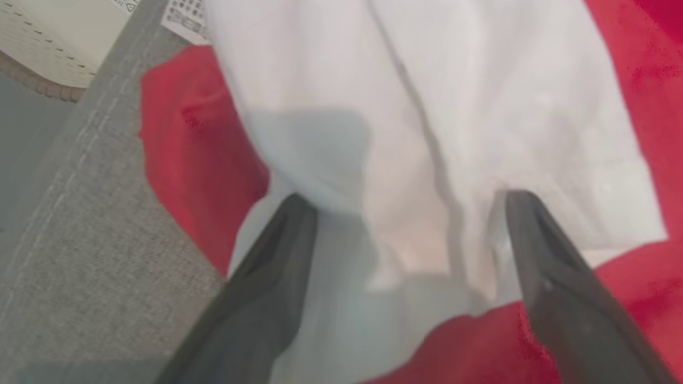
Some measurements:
Prompt: Compute the depth of the spot at (x=159, y=100) in camera coordinates. Use centimetres. Use a full sentence.
Response: Looking through the camera, the spot at (x=159, y=100) is about 13.8 cm away.

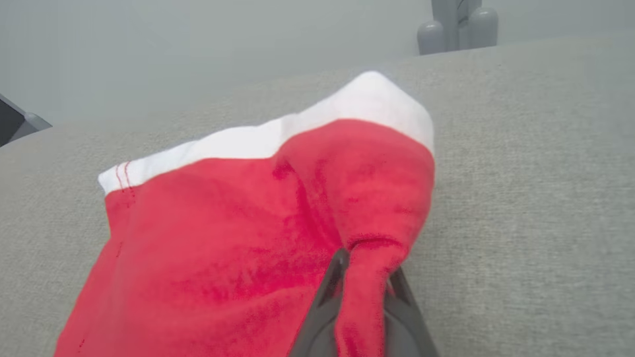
Prompt: Compute the depth of the spot at (x=519, y=179) in camera coordinates. Use centimetres. Use a full sentence.
Response: Looking through the camera, the spot at (x=519, y=179) is about 14.4 cm away.

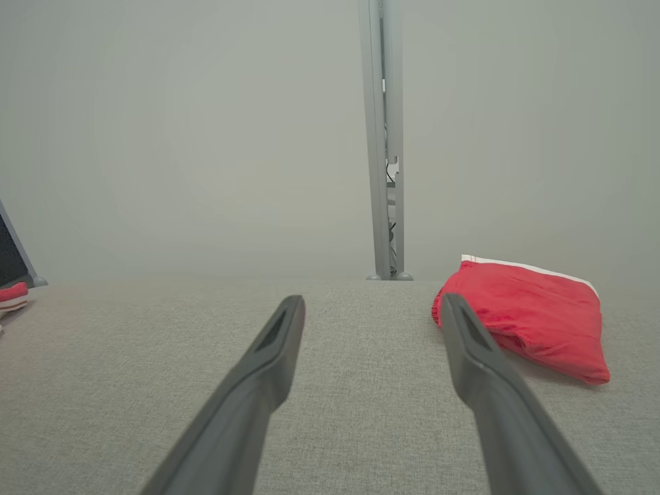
Prompt: Compute the depth of the garment at pixel (x=533, y=310) in camera coordinates. Use centimetres. Use a full sentence.
Response: Looking through the camera, the garment at pixel (x=533, y=310) is about 27.4 cm away.

